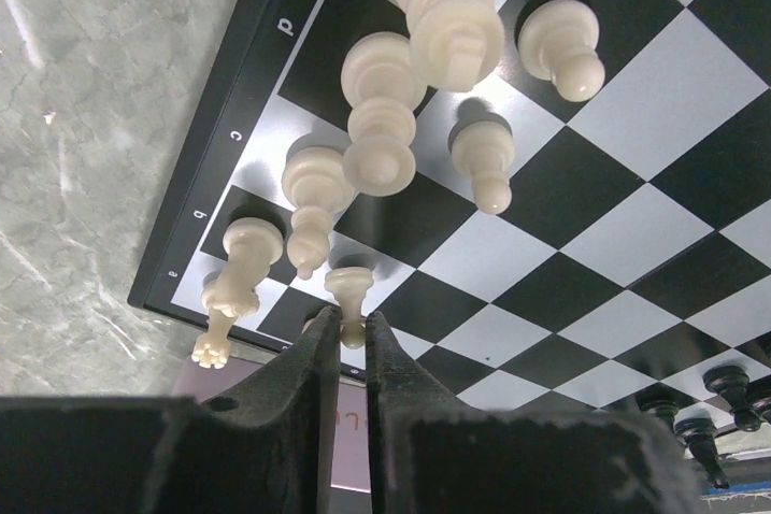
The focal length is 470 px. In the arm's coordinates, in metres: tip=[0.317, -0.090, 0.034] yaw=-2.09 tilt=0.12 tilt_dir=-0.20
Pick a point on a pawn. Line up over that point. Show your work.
Pawn: at (560, 30)
Spot straight below the gripper: (357, 282)
Offset right in the picture ≈ 0.042 m
Offset up in the picture ≈ 0.085 m
Picture right, in the arm's axes = (cos(yaw), sin(yaw)) = (cos(-2.09), sin(-2.09)) = (-0.496, -0.868)
Picture up, in the arm's axes = (-sin(yaw), cos(yaw)) = (0.868, -0.496)
Move = offset right × picture right + offset up × picture up = 0.042 × (-0.496, -0.868) + 0.085 × (0.868, -0.496) = (0.053, -0.079) m
Goal = tip + move = (0.317, -0.090) + (0.053, -0.079) = (0.370, -0.169) m
Length of the move = √(0.053² + (-0.079)²) = 0.095 m
Lined up to begin with (within 0.02 m)? 0.095 ≥ 0.02, so no
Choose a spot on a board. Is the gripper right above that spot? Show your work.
Board: at (570, 303)
Spot straight below the gripper: (357, 282)
Offset right in the picture ≈ 0.074 m
Offset up in the picture ≈ -0.008 m
Picture right, in the arm's axes = (cos(yaw), sin(yaw)) = (cos(-2.09), sin(-2.09)) = (-0.496, -0.868)
Picture up, in the arm's axes = (-sin(yaw), cos(yaw)) = (0.868, -0.496)
Move = offset right × picture right + offset up × picture up = 0.074 × (-0.496, -0.868) + (-0.008) × (0.868, -0.496) = (-0.044, -0.060) m
Goal = tip + move = (0.317, -0.090) + (-0.044, -0.060) = (0.273, -0.150) m
Length of the move = √((-0.044)² + (-0.060)²) = 0.074 m
Lined up (within 0.02 m)? 0.074 ≥ 0.02, so no
